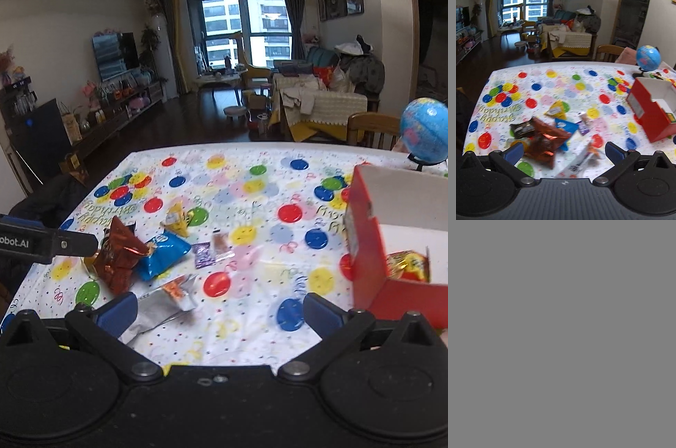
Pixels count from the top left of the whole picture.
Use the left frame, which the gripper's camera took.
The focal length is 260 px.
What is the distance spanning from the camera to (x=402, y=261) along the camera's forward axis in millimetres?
253

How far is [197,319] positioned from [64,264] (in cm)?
27.8

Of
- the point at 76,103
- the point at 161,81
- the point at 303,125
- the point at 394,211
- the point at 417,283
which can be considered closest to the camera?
the point at 417,283

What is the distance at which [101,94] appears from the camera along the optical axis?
2778mm

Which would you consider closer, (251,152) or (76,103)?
(251,152)

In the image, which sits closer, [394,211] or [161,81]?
[394,211]

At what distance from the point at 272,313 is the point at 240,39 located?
15.674 feet

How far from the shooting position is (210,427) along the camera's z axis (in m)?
0.038

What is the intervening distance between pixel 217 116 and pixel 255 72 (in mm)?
1585

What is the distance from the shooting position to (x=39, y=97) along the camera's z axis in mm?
1919

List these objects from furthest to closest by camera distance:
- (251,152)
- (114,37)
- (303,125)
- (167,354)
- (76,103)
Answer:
(114,37)
(76,103)
(303,125)
(251,152)
(167,354)

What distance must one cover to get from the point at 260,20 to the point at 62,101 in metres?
3.582

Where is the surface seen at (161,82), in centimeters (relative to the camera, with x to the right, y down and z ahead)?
(-110.0, -252.6, 399.2)

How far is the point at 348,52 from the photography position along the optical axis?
1.578 meters

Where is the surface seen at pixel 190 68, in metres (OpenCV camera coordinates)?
(-0.626, -2.964, 4.212)

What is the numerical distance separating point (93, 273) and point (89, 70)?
3392 mm

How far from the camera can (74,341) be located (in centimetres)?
7.4

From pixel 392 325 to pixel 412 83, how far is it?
7.843 ft

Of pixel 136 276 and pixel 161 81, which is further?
pixel 161 81

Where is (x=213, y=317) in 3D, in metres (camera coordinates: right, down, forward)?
(-0.013, 0.116, 0.306)

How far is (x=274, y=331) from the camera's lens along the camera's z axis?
0.922 feet

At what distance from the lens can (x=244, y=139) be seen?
2.493m

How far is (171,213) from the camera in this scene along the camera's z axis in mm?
426
